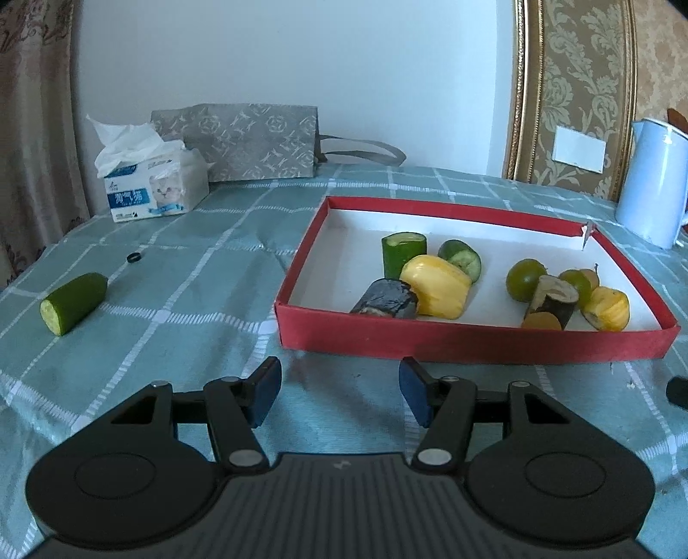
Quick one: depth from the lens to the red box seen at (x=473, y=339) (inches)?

6 in.

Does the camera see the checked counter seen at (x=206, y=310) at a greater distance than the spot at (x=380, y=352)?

Yes.

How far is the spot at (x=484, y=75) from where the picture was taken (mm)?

603 mm.

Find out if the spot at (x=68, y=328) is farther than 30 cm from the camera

No.

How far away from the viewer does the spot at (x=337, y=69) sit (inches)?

25 in.

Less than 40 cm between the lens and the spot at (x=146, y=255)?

Yes.

